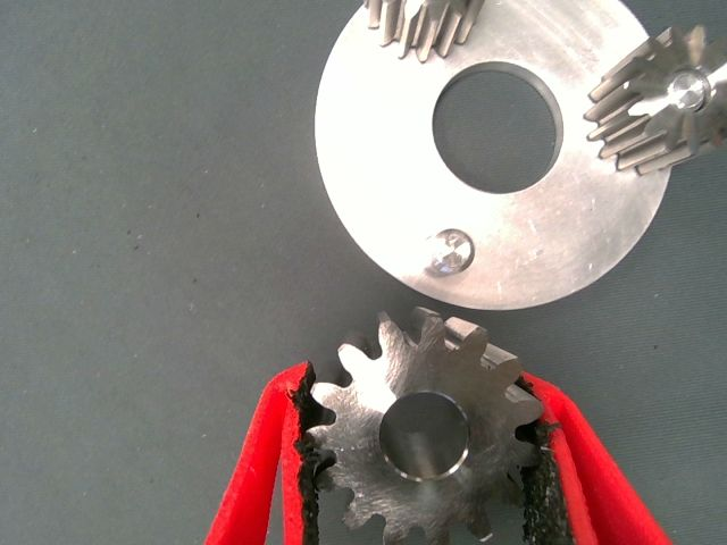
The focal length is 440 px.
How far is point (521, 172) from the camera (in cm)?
16.9
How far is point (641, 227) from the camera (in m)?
0.166
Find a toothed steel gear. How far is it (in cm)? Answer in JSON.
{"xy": [424, 437], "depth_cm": 7.6}
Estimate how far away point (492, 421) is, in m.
0.076
